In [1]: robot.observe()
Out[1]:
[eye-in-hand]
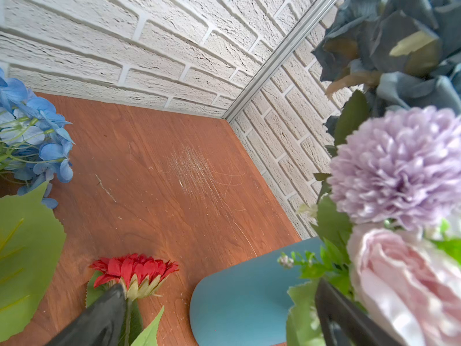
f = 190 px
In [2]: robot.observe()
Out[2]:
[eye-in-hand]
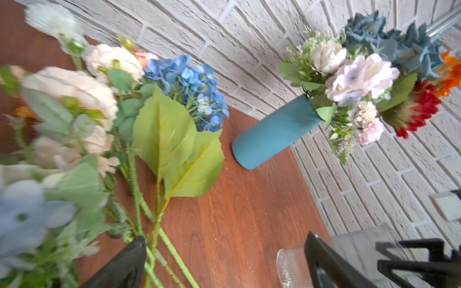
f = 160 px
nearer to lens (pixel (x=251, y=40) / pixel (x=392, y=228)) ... pixel (x=251, y=40)
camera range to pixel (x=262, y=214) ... 41.7 cm
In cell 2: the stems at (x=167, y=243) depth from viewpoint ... 22.7 cm
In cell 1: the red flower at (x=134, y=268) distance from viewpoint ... 19.8 cm
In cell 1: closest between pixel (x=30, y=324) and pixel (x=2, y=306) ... pixel (x=2, y=306)
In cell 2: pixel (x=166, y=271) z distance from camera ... 22.3 cm
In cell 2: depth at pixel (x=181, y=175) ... 25.0 cm
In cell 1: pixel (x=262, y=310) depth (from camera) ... 20.4 cm
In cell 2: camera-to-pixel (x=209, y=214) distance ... 31.1 cm
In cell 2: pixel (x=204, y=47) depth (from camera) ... 41.5 cm
